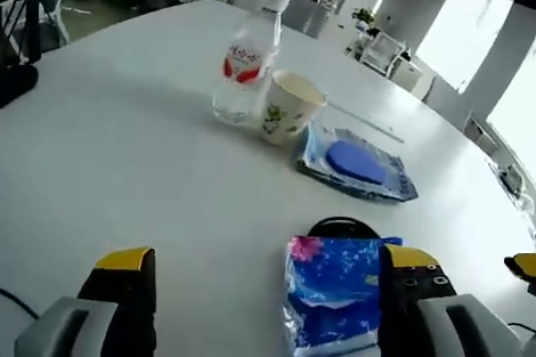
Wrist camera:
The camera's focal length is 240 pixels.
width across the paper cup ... 6 cm
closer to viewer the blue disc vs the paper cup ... the paper cup
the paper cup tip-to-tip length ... 9 cm
